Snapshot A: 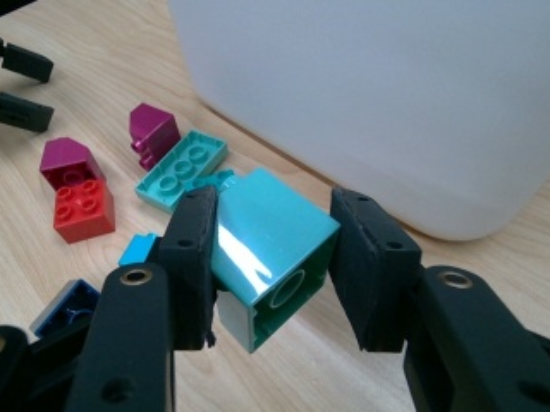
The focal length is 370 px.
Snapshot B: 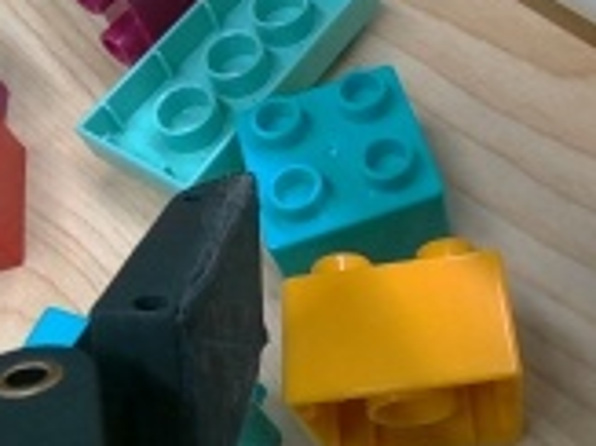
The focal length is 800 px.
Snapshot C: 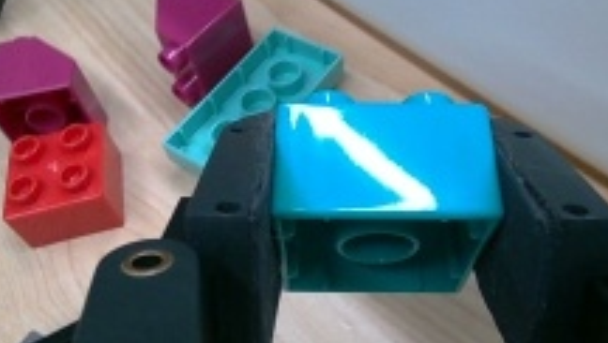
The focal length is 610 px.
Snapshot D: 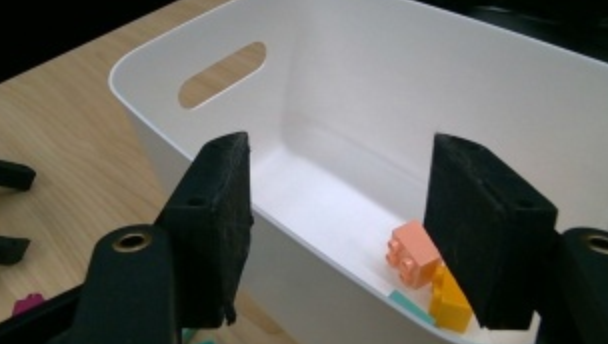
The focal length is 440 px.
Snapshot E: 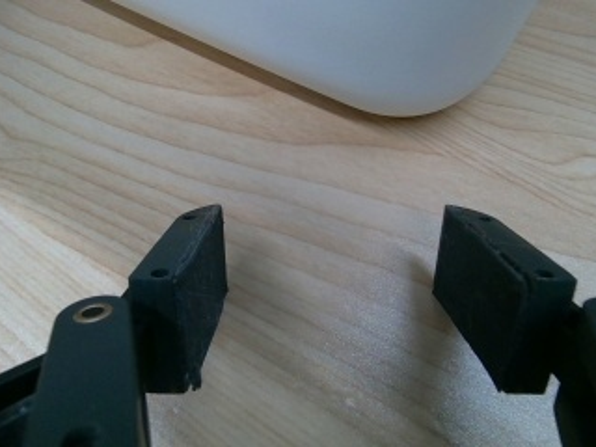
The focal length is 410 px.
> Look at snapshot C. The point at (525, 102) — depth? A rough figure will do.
0.19 m.
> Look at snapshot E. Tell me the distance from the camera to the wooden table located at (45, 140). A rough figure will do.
0.13 m.
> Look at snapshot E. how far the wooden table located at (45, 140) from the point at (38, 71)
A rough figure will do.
0.04 m.
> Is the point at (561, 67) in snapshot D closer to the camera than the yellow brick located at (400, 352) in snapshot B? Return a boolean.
False
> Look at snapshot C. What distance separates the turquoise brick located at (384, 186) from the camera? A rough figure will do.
0.09 m.
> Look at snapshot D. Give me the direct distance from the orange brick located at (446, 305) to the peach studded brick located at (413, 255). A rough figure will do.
0.04 m.
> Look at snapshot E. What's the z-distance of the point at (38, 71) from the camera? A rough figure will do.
0.15 m.
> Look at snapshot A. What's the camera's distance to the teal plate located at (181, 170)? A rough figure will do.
0.25 m.
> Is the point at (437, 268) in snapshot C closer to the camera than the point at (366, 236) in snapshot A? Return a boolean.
False
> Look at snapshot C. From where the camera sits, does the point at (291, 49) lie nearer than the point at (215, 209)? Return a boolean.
False
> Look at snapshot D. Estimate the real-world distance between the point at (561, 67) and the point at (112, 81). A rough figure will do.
0.25 m.
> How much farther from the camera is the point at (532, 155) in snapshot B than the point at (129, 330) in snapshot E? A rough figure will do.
0.10 m.
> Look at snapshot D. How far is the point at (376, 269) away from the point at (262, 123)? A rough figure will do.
0.15 m.
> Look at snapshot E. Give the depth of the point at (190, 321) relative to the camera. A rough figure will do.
0.07 m.
